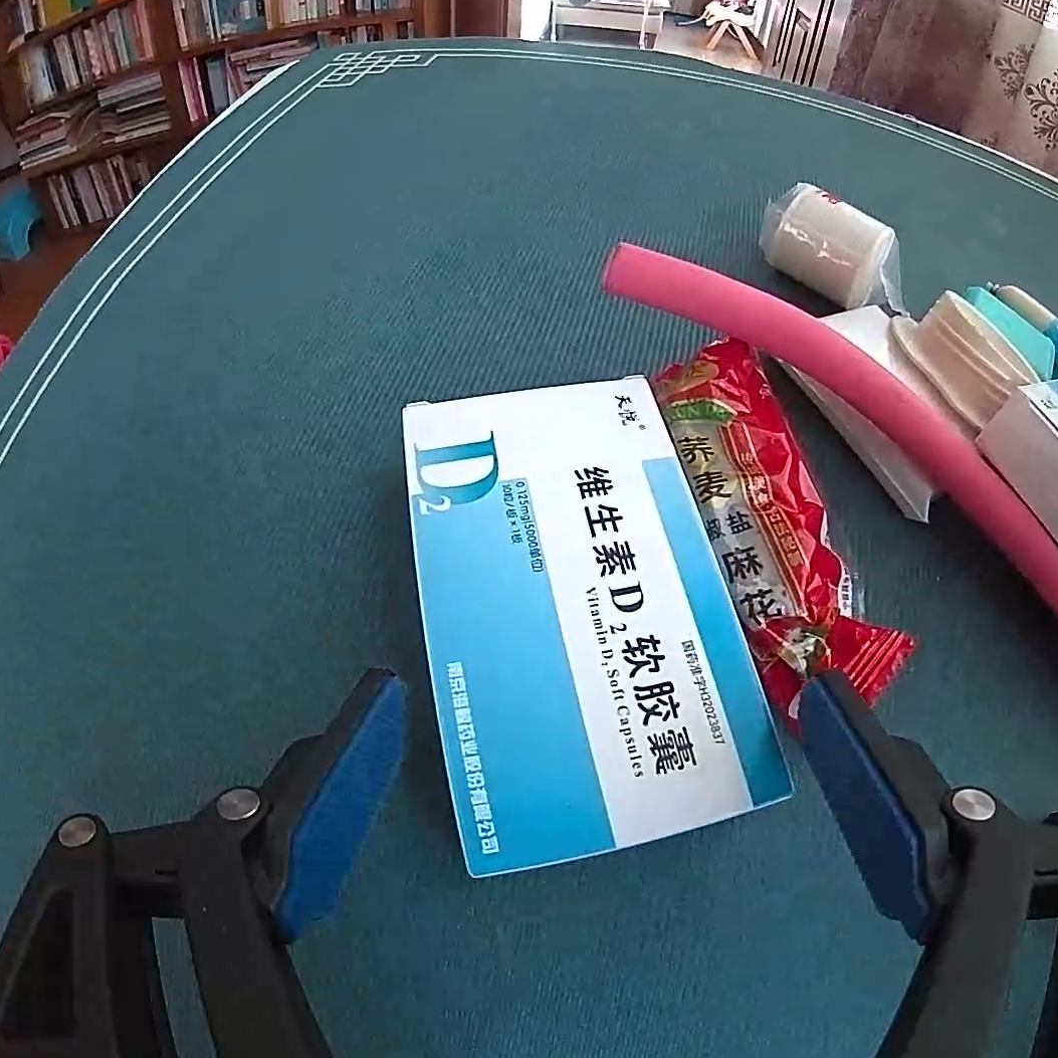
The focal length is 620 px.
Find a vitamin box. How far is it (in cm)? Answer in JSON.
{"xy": [585, 609], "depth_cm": 12.6}
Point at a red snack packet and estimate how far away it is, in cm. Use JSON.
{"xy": [756, 529], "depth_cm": 14.2}
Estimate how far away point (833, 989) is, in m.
0.10
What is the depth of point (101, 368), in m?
0.18
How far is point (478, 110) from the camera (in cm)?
28.9
